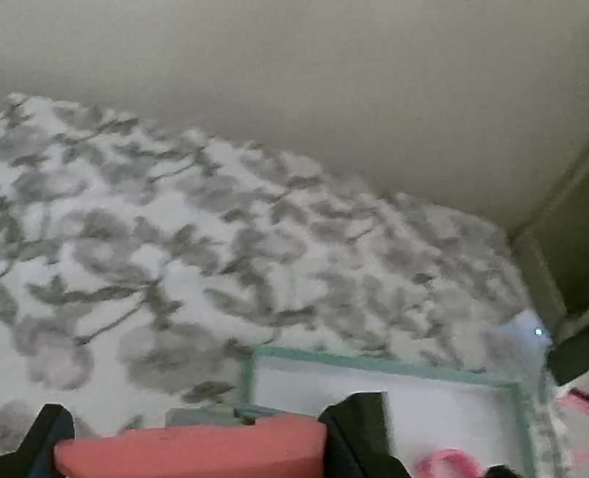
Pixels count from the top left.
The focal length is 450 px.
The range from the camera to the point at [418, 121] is 57.3cm.
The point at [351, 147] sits 58.6cm from the camera.
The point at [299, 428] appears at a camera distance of 10.7cm.
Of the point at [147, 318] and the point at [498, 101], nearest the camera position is the point at [147, 318].
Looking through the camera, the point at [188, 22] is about 44.8cm away.
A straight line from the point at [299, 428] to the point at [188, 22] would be 45.9cm long.
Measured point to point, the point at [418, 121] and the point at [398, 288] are 24.6cm apart.
